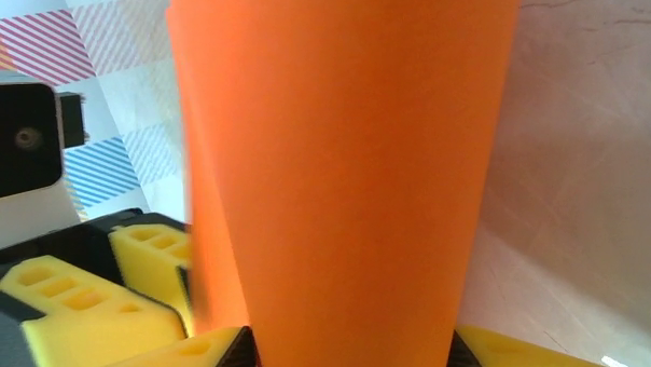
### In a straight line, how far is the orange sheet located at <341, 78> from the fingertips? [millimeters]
The orange sheet located at <341, 78> is 62 millimeters away.

